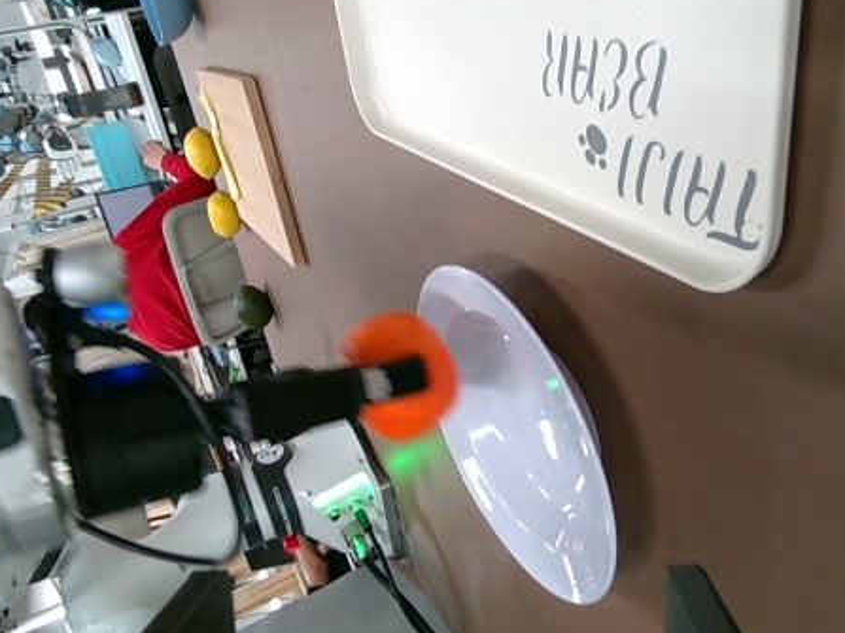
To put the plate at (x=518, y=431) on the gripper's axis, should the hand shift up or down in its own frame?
down
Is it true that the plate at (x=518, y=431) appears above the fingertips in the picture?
yes
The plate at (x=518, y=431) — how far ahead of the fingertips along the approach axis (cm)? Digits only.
32
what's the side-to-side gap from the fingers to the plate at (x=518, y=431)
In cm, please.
right: 3
